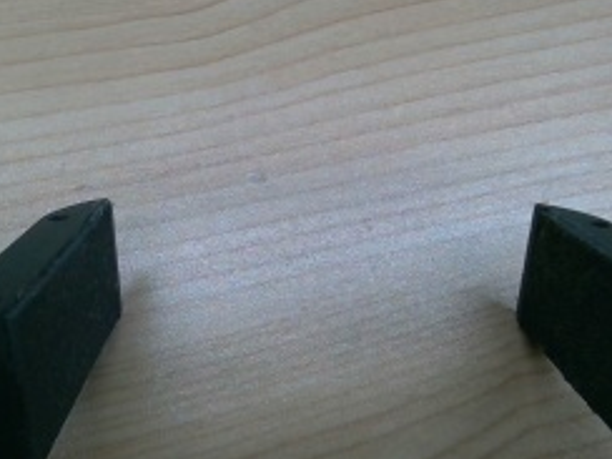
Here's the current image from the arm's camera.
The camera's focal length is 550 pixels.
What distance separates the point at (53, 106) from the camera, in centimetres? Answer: The point at (53, 106) sits about 13.1 centimeters away.
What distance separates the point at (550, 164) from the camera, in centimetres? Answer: The point at (550, 164) sits about 14.5 centimeters away.
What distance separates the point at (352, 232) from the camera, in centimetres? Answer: The point at (352, 232) sits about 13.0 centimeters away.
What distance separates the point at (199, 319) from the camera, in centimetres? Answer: The point at (199, 319) sits about 12.1 centimeters away.
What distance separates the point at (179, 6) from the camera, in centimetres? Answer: The point at (179, 6) sits about 14.7 centimeters away.
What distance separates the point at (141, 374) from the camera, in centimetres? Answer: The point at (141, 374) sits about 11.1 centimeters away.
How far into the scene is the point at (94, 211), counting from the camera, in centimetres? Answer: 8.2 centimeters from the camera.
